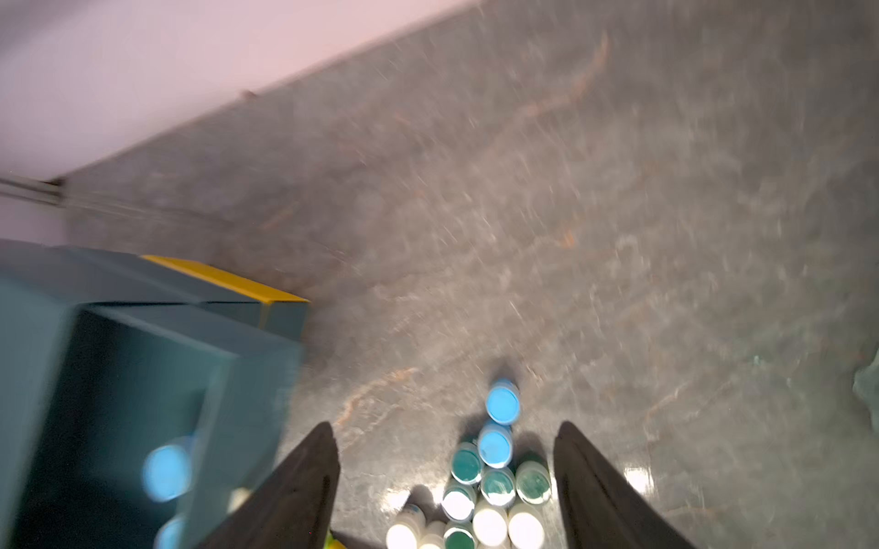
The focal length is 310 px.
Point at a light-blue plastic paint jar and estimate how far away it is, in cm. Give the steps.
Pixel: (496, 435)
Opposite edges: (477, 444), (512, 444)
Apparent size = 512 - 477 = 35 px
True size ≈ 3.4 cm
Distance = focal length × true size / apparent size = 310 × 3.4 / 35 = 30.1 cm
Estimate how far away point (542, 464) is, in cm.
32.5
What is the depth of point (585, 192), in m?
0.341
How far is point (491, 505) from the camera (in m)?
0.308
